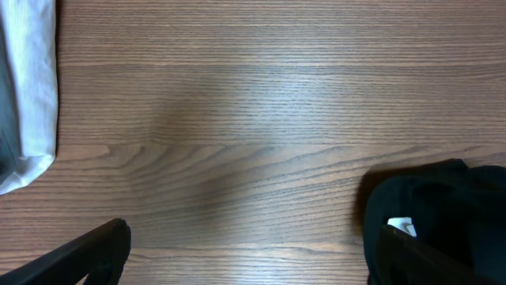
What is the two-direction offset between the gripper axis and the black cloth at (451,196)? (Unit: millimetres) right: 234mm / down: 117mm
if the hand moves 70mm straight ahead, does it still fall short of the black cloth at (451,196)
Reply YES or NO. YES
